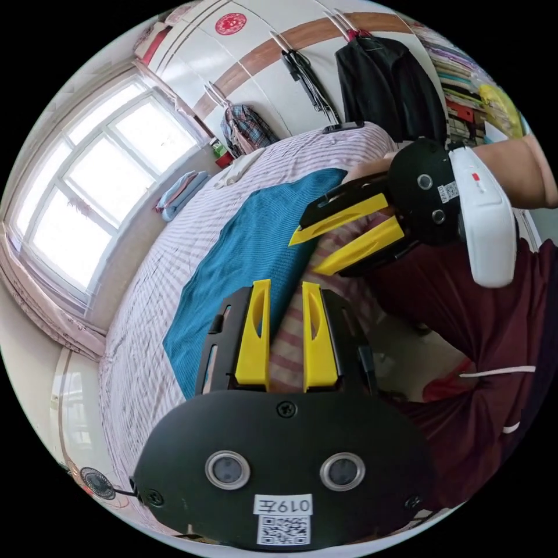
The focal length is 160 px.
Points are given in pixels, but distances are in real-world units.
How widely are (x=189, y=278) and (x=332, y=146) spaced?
938mm

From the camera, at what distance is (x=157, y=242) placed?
1.747m

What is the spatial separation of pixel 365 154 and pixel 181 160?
331.5 cm

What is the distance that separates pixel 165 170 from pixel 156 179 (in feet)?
0.908

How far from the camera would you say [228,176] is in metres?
1.243

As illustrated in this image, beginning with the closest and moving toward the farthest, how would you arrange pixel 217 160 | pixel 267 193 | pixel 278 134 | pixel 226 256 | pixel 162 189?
pixel 226 256 < pixel 267 193 < pixel 278 134 < pixel 162 189 < pixel 217 160

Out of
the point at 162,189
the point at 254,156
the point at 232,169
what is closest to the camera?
the point at 254,156

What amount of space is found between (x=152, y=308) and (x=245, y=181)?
1050mm

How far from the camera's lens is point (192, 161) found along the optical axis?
2.273 m

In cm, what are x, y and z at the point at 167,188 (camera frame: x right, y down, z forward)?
(-195.7, -159.1, 214.5)

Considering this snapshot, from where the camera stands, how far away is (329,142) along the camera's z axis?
660 millimetres

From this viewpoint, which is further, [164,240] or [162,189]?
[162,189]

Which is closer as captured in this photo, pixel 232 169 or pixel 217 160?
pixel 232 169

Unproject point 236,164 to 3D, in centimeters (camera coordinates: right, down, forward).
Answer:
(-43.1, -111.5, 130.5)

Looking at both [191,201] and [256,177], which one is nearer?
[256,177]

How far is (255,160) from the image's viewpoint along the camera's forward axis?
115.1 cm

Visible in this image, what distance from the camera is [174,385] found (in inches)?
16.98

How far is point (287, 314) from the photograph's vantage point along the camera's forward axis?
1.115 ft

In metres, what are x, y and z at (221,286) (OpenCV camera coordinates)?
(-0.187, 0.018, 0.489)

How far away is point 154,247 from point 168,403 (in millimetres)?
2023

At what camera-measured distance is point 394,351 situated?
811 millimetres

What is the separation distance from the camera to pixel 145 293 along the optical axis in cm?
110.3

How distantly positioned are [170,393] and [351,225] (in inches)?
31.31
